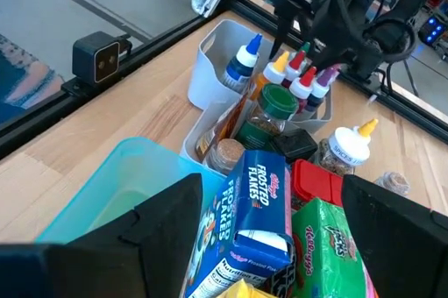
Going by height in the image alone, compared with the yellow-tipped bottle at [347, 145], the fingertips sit lower.
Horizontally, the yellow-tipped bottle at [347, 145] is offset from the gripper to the right.
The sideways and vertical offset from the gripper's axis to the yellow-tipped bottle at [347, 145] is 9.2 cm to the right and 5.6 cm down.
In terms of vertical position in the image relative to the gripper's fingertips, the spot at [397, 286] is further down.
